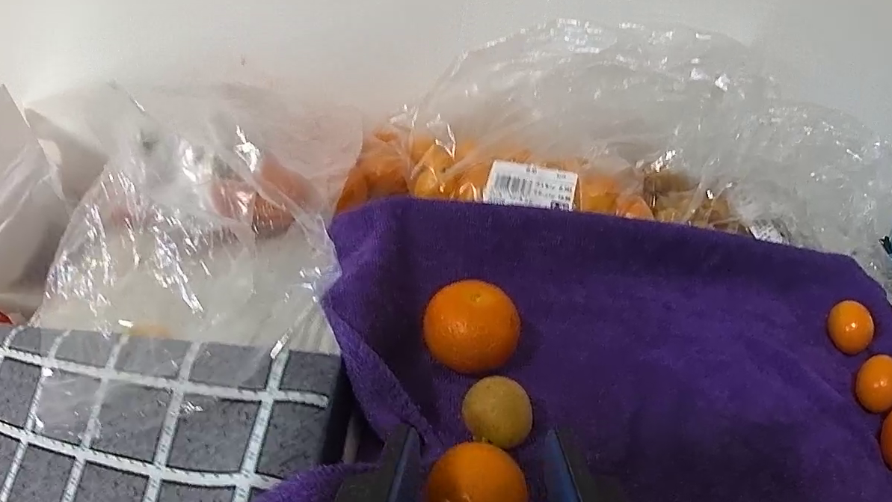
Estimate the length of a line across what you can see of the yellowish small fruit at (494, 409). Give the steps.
Real span ≈ 2.6 cm
Edges: (463, 400), (533, 422)
Apparent span = √((533 − 463)² + (422 − 400)²) = 73 px
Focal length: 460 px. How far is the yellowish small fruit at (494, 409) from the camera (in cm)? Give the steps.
Depth = focal length × real span ÷ apparent span = 460 × 2.6 ÷ 73 = 16.4 cm
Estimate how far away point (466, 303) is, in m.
0.18
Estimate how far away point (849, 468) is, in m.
0.16
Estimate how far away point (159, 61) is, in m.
0.30
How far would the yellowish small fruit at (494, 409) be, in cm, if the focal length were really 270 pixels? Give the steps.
Depth = focal length × real span ÷ apparent span = 270 × 2.6 ÷ 73 = 9.6 cm
